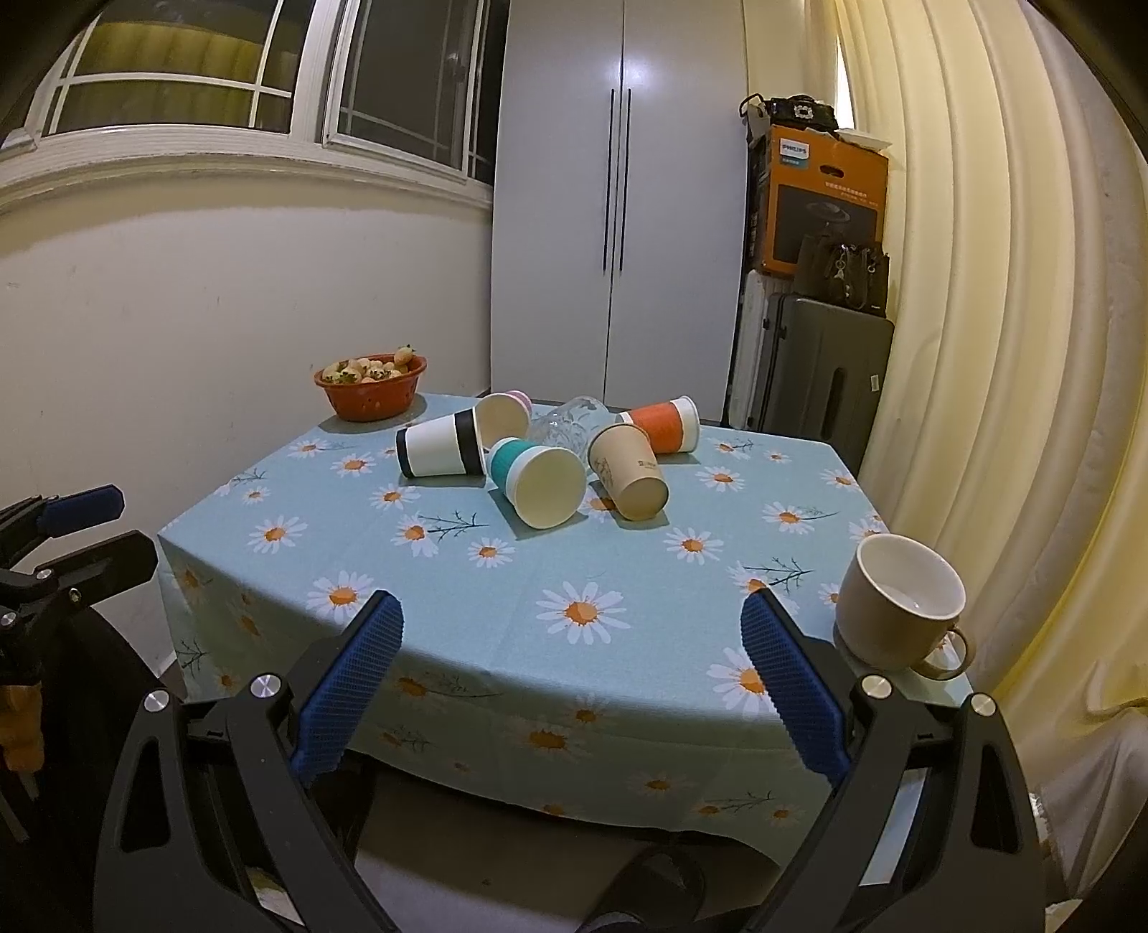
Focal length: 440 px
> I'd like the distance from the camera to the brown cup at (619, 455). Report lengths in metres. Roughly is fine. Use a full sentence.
In camera coordinates, the brown cup at (619, 455) has a depth of 0.42 m.
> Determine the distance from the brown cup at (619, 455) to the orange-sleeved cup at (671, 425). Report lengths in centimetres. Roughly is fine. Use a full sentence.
The 3D distance between the brown cup at (619, 455) and the orange-sleeved cup at (671, 425) comes to 13 cm.
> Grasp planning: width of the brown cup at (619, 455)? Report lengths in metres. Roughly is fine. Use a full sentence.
The estimated width of the brown cup at (619, 455) is 0.06 m.
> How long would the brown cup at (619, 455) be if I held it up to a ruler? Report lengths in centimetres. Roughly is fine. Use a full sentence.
The length of the brown cup at (619, 455) is about 10 cm.
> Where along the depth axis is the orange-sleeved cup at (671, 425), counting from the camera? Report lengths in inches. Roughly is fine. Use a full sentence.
From the lens, the orange-sleeved cup at (671, 425) is about 20 in away.
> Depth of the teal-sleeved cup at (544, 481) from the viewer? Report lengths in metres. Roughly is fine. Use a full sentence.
The camera sees the teal-sleeved cup at (544, 481) at a depth of 0.38 m.
